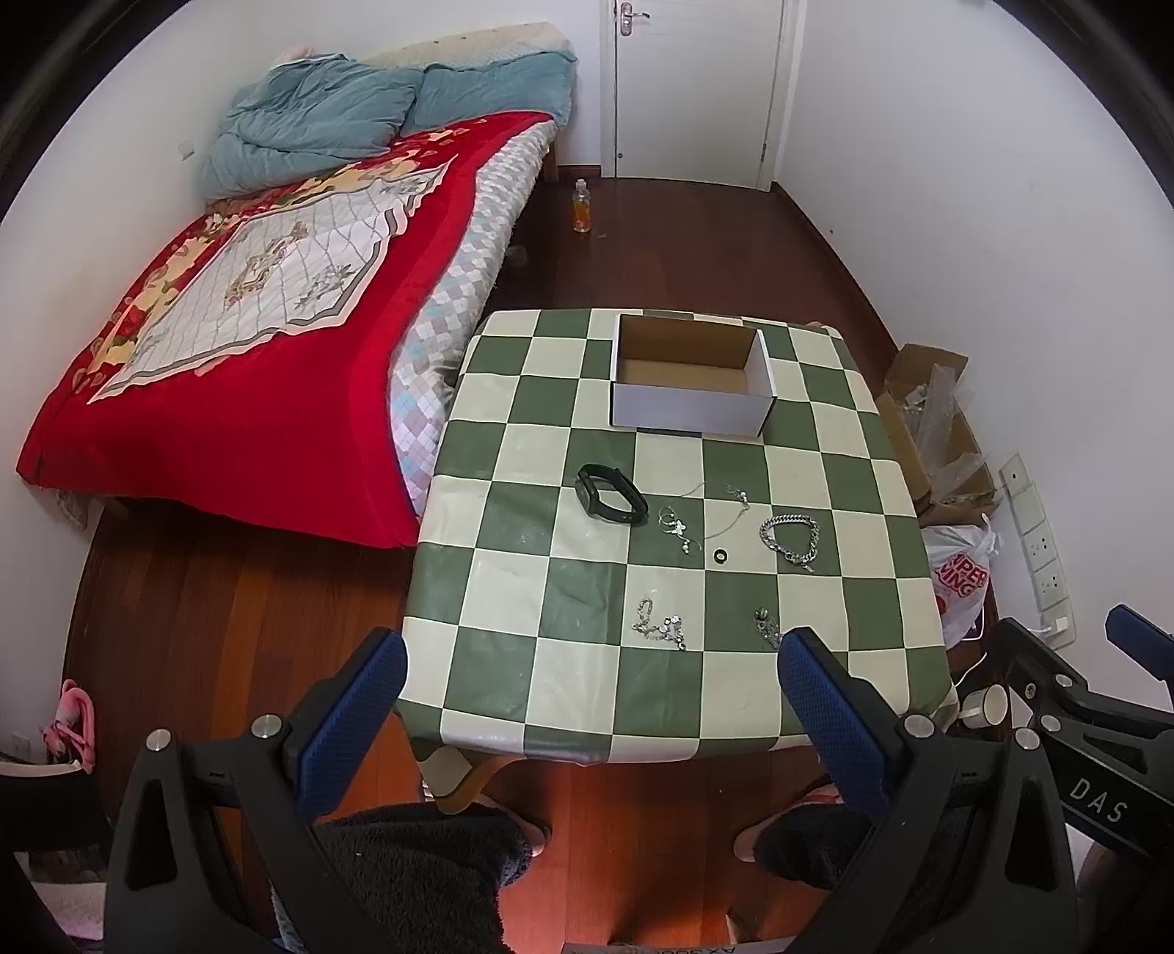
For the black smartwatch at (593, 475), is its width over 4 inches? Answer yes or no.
No.
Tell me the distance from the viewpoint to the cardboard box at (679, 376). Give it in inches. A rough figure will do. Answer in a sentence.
I'd estimate 22 inches.
